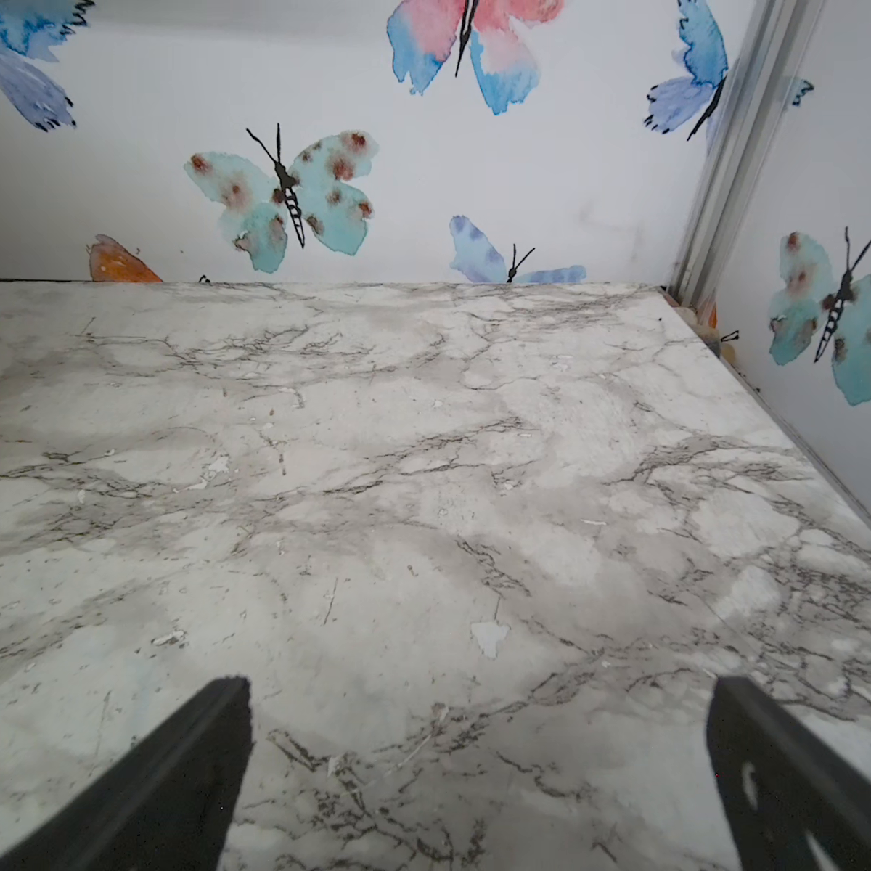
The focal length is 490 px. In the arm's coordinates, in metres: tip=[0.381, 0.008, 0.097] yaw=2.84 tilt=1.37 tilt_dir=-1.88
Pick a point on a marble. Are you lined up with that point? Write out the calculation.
Marble: pixel (459, 509)
Going straight down, the gripper lands at: (446, 852)
Offset right in the picture: about 0.001 m
Offset up in the picture: about 0.129 m
Picture right, in the arm's axes = (cos(yaw), sin(yaw)) = (cos(2.84), sin(2.84)) = (-0.955, 0.297)
Picture up, in the arm's axes = (-sin(yaw), cos(yaw)) = (-0.297, -0.955)
Move = offset right * picture right + offset up * picture up = 0.001 * (-0.955, 0.297) + 0.129 * (-0.297, -0.955) = (-0.039, -0.123) m
Target = tip + move = (0.381, 0.008) + (-0.039, -0.123) = (0.342, -0.115) m
Distance to move = sqrt((-0.039)^2 + (-0.123)^2) = 0.129 m
Lined up (within 0.02 m)? 0.129 >= 0.02, so no
